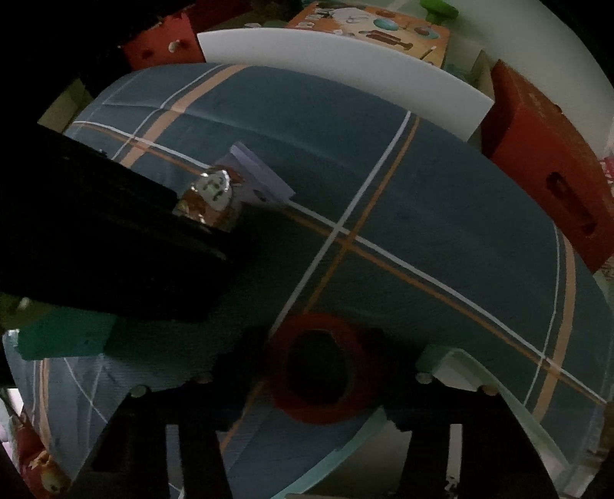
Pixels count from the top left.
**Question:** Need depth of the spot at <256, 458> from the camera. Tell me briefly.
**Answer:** 105mm or so.

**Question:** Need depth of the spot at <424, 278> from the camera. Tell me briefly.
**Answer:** 130mm or so.

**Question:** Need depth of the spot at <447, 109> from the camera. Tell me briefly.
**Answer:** 173mm or so.

